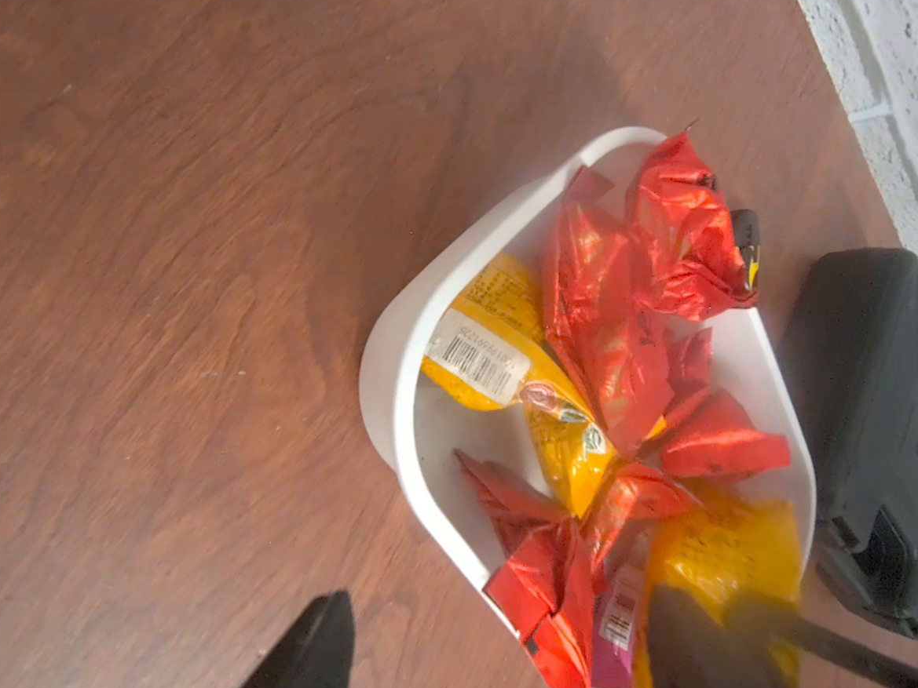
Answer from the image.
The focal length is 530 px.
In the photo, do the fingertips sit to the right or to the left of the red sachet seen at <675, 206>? left
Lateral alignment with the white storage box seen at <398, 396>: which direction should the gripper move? left
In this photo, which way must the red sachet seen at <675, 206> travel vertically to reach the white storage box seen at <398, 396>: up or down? down
